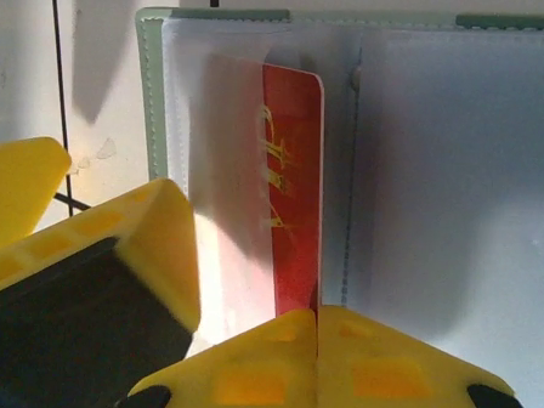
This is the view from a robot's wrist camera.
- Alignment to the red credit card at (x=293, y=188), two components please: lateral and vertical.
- 0.004m to the left / 0.024m up
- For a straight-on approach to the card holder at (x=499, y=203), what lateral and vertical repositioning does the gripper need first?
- 0.037m to the right / 0.022m up
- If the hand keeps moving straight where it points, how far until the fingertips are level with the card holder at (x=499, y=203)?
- About 0.014m
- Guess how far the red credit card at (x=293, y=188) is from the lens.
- About 0.096m
